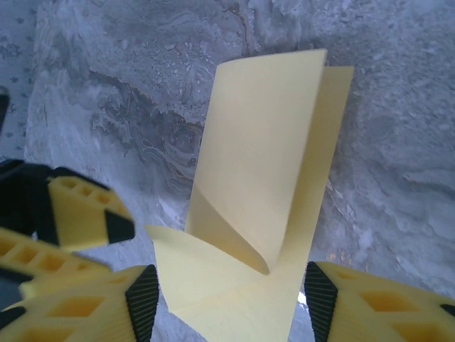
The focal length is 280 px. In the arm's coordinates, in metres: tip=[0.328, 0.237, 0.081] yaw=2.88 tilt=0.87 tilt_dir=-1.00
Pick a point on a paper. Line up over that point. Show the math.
Paper: pixel (277, 106)
Going straight down, the gripper lands at: (318, 247)
Error right in the picture ≈ -0.014 m
Error up in the picture ≈ 0.075 m
Picture right, in the arm's axes = (cos(yaw), sin(yaw)) = (cos(2.88), sin(2.88)) = (-0.966, 0.259)
Picture up, in the arm's axes = (-sin(yaw), cos(yaw)) = (-0.259, -0.966)
Move = error right × picture right + error up × picture up = -0.014 × (-0.966, 0.259) + 0.075 × (-0.259, -0.966) = (-0.006, -0.076) m
Goal = tip + move = (0.328, 0.237) + (-0.006, -0.076) = (0.322, 0.161) m
Distance to move = √((-0.006)² + (-0.076)²) = 0.076 m
Already lined up (within 0.02 m)? 0.076 ≥ 0.02, so no
